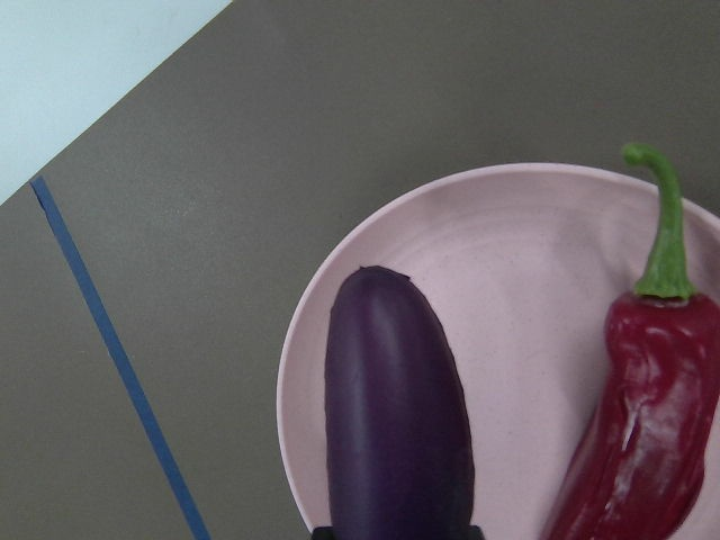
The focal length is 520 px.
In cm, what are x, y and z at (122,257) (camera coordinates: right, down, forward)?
(-13.2, -0.8, 28.9)

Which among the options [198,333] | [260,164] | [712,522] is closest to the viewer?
[712,522]

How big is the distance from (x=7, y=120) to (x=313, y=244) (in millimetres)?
311

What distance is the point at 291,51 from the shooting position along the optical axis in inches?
9.54

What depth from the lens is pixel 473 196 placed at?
0.654 feet

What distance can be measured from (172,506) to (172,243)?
14.7 cm

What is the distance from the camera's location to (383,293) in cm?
14.9

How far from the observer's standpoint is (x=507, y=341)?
0.708 feet

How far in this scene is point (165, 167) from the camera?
27.3cm

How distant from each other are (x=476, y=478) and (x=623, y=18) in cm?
19.4

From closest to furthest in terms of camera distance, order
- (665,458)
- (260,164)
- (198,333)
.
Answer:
(665,458) < (260,164) < (198,333)

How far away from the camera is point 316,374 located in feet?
0.758

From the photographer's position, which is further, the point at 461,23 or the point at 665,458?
the point at 461,23

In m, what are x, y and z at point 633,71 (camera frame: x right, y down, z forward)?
(0.103, -0.076, 0.196)

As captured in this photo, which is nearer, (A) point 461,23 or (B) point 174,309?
(A) point 461,23

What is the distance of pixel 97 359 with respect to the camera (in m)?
0.301

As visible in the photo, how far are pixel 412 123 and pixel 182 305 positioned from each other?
152mm

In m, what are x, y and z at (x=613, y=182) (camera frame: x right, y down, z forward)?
(0.086, -0.030, 0.176)

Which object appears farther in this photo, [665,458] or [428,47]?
[428,47]

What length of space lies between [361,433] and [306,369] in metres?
0.097

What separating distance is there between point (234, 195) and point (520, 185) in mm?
140

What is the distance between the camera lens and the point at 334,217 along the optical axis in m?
0.243

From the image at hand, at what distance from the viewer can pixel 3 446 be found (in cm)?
33.8
